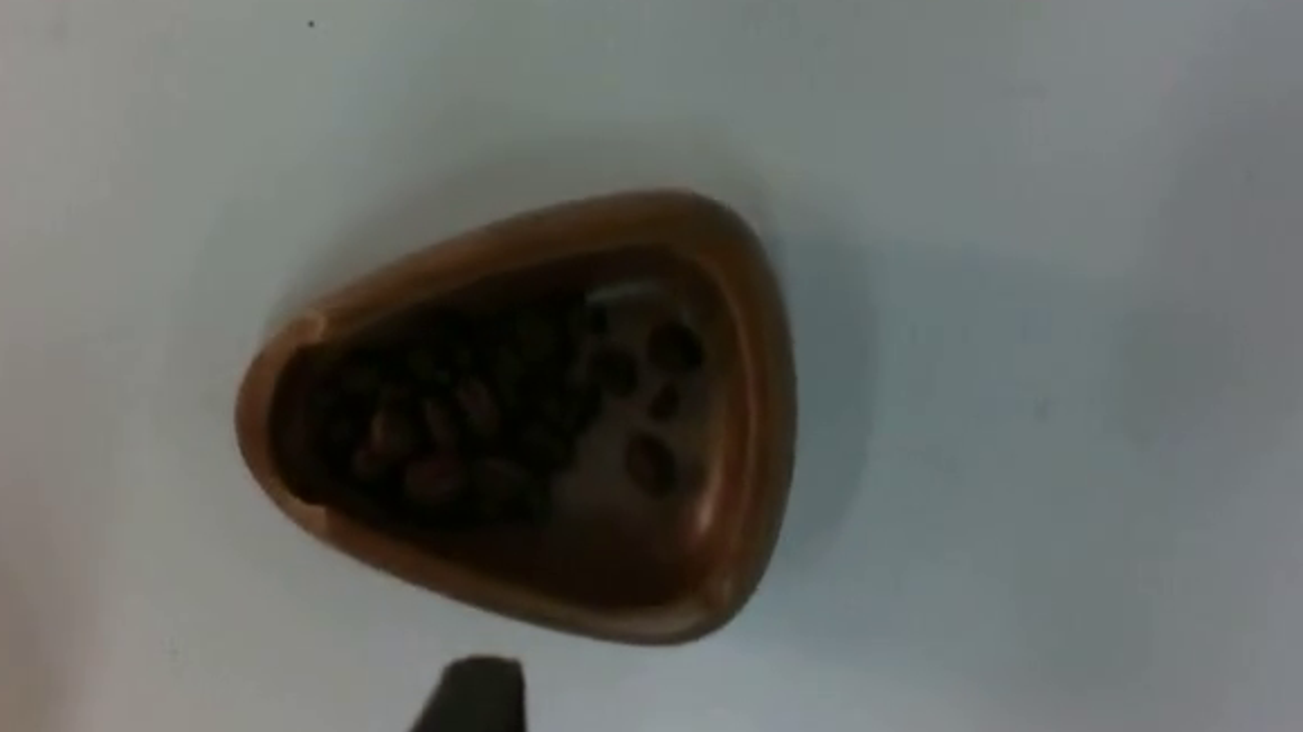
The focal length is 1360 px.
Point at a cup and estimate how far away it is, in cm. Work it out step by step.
Position in the image: (731, 481)
Edges: (237, 417), (796, 417)
Apparent span = 796 - 237 = 559 px
Actual span ~ 9.7 cm
Distance from the camera = focal length * actual span / apparent span = 1360 * 9.7 / 559 = 23.6 cm
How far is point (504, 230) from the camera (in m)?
0.230
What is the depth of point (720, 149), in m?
0.249
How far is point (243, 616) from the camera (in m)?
0.259
